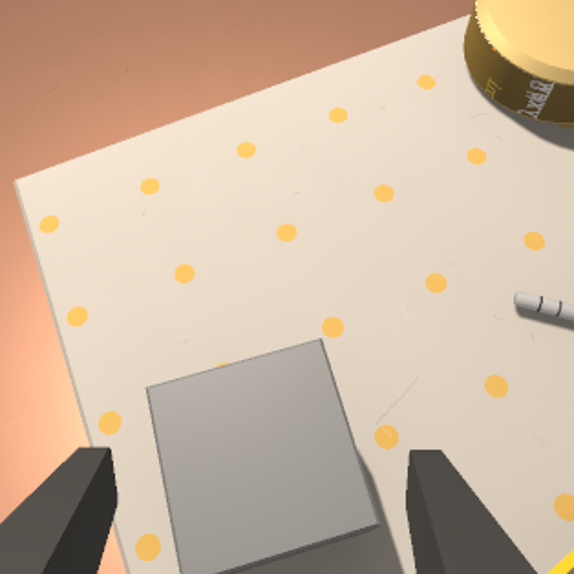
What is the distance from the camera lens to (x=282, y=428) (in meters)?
0.194

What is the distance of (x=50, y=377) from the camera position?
0.975m

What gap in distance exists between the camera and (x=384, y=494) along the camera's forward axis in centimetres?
24.1

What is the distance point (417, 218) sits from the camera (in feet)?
0.928

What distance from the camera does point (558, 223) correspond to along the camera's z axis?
28.0 cm

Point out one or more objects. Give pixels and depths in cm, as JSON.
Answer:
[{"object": "can", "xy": [563, 33], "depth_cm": 27.5}, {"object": "cube", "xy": [258, 463], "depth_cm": 19.1}]

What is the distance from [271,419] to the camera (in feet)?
0.640

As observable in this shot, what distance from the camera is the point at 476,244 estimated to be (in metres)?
0.277
